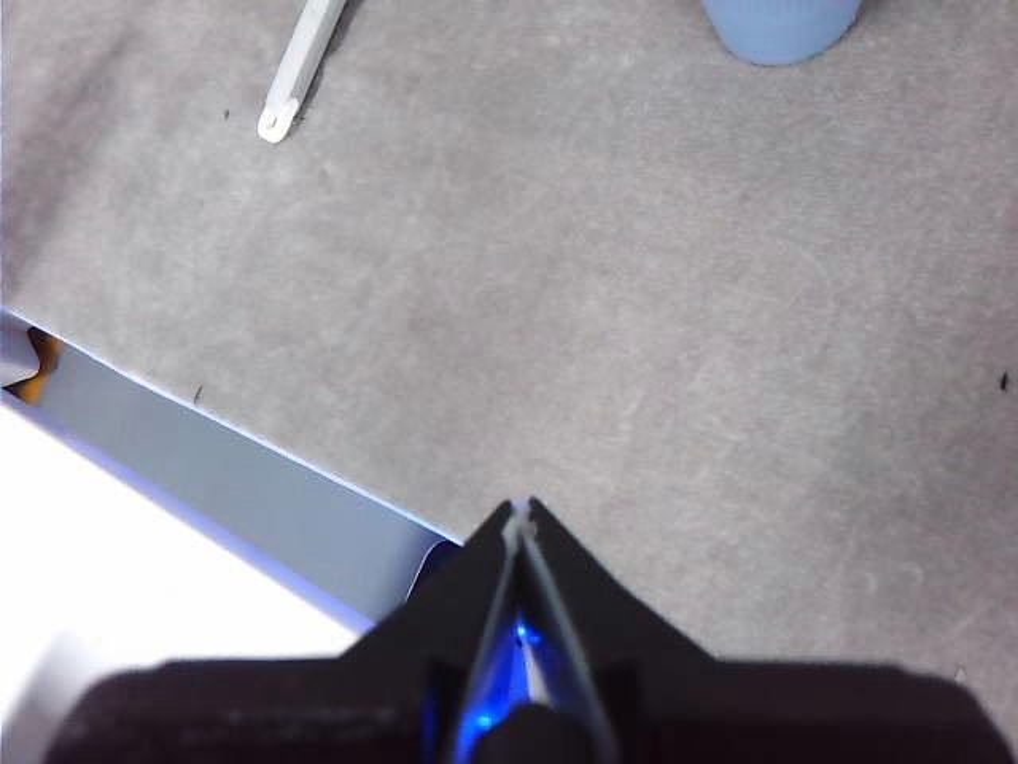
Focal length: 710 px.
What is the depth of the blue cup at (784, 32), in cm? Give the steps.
Real span ≈ 4.7 cm
Edge pixels: (718, 32), (843, 32)
Span in the image = 843 − 718 = 125 px
Distance = focal length × real span ÷ span in the image = 710 × 4.7 ÷ 125 = 26.7 cm
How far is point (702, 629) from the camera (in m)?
0.26
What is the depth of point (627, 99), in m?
0.31
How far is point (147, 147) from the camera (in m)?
0.42
